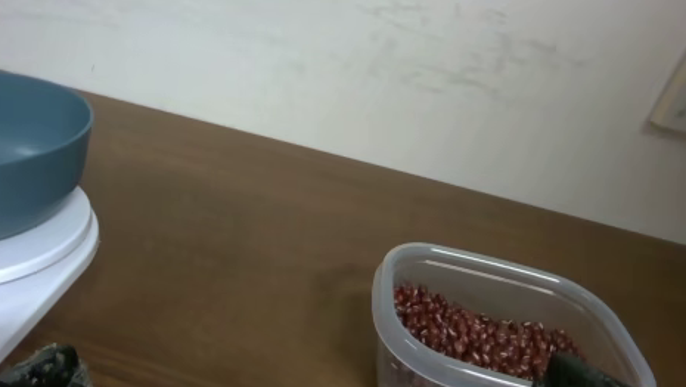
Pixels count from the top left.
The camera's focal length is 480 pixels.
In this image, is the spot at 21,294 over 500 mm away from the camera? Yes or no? No.
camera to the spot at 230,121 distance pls 625 mm.
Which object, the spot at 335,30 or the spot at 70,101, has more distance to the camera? The spot at 335,30.
